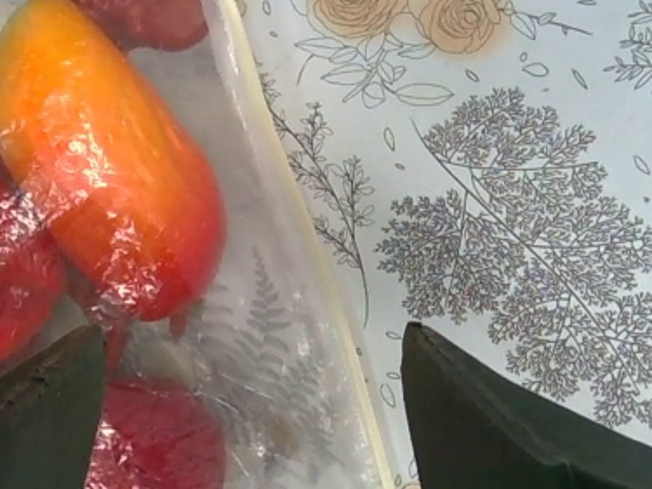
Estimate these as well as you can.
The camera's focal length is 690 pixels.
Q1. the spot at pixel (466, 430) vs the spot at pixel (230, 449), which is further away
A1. the spot at pixel (230, 449)

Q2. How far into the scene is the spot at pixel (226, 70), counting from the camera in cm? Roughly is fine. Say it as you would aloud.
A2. twenty-eight centimetres

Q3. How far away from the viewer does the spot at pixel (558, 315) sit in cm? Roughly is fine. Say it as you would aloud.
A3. twenty-six centimetres

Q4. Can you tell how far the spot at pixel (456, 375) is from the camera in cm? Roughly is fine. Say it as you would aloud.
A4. eleven centimetres

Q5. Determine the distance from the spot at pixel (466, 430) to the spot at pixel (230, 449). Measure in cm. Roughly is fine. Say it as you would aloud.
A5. twenty centimetres

